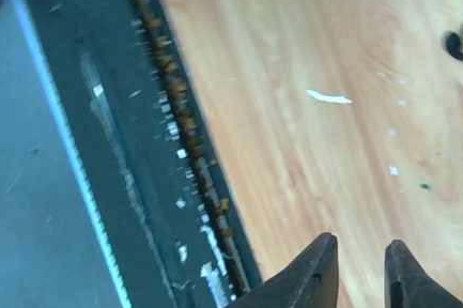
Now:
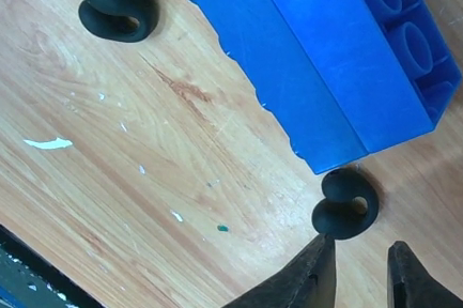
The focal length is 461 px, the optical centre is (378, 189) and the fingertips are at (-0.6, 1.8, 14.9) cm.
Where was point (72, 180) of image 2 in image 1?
[324, 125]
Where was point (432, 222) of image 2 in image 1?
out of view
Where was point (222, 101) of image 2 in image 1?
out of view
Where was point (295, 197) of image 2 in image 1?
out of view
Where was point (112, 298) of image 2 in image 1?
[264, 227]
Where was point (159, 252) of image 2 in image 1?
[352, 195]
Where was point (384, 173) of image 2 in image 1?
out of view
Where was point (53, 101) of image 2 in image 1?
[362, 73]
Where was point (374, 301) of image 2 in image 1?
out of view
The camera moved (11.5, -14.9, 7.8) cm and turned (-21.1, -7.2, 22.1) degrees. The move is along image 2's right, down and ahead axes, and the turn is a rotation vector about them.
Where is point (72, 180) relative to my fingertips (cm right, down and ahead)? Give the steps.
Same point in image 1: (324, 125)
Lens distortion: small
Without the rotation = (324, 125) rotated by (21.1, 7.2, -22.1) degrees = (321, -42)
Shift in x = 321 − 72 = 249 px
Pixels from centre = 321 − 378 = -57 px
Depth = (focal length × move right − pixels from centre × move ahead) / shift = (461 × 11.5 − (-57) × 7.8) / 249 = (5301.5 − (-444.6)) / 249 = 5746.1 / 249 = 23.1 cm
Right of the camera ≈ -15.5 cm
Down from the camera ≈ -0.5 cm
From the fingertips = (right, down, depth) − fingertips = (-15.5, -0.5, 23.1) − (-0.6, 1.8, 14.9) = (-14.9, -2.3, 8.2) cm
Would closing now pinch that exact spot? no
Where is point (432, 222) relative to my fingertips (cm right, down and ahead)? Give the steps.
Same point in image 1: out of view, so can't triangulate
Depth ≈ 16.4 cm
Right of the camera = (x − centre x) × depth / focal length = (432 − 378) × 16.4 / 461 = 1.9 cm
Down from the camera = (y − centre y) × depth / focal length = (222 − 189) × 16.4 / 461 = 1.2 cm
From the fingertips = (right, down, depth) − fingertips = (1.9, 1.2, 16.4) − (-0.6, 1.8, 14.9) = (2.5, -0.6, 1.5) cm
Would closing now pinch that exact spot? maybe
